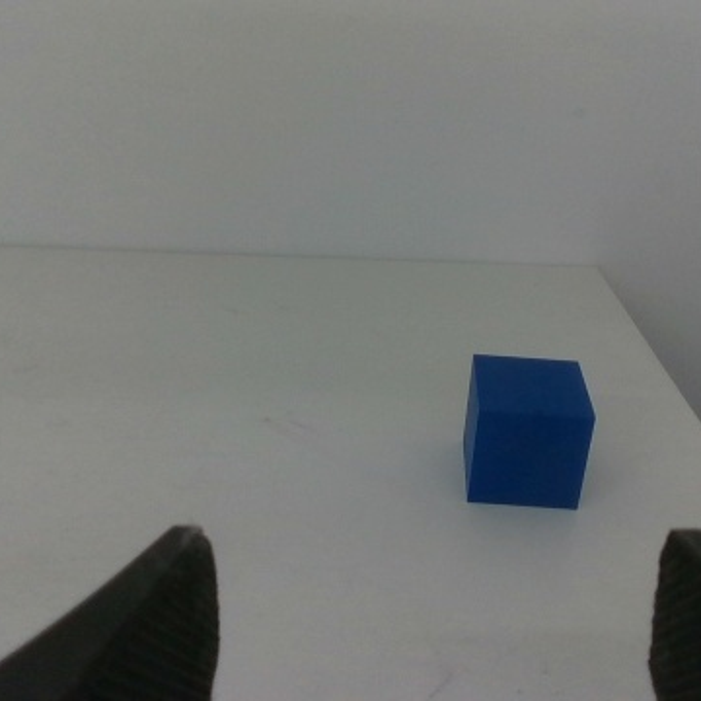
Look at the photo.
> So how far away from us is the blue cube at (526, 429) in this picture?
36.9 cm
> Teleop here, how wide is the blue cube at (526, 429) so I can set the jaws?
5.3 cm
